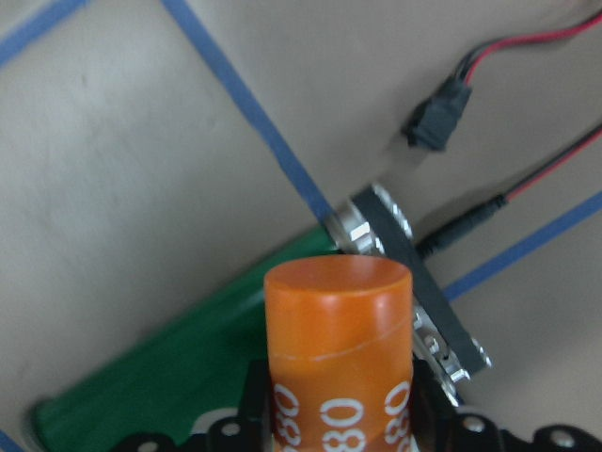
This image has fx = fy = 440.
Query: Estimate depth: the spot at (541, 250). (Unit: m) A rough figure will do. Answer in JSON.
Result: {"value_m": 0.25}
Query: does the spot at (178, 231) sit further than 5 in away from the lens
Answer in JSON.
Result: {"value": true}
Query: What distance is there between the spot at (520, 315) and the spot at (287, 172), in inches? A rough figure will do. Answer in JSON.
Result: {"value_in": 6}
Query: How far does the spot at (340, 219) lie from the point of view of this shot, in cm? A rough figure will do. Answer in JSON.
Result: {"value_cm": 17}
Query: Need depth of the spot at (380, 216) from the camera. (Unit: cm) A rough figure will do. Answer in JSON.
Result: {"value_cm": 17}
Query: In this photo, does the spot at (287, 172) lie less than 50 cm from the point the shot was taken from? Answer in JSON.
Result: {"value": true}
